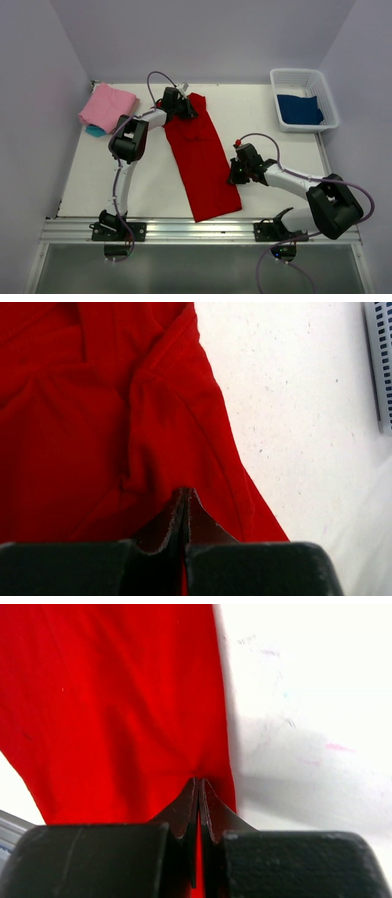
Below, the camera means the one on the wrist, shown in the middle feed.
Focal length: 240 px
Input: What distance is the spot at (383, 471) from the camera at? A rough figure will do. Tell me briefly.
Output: The camera is 41cm from the spot at (383, 471).
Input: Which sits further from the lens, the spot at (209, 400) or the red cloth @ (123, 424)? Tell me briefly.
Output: The spot at (209, 400) is the farther one.
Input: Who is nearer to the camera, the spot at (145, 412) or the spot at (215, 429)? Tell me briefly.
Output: It's the spot at (145, 412).
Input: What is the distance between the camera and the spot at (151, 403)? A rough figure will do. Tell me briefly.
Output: The depth is 14cm.
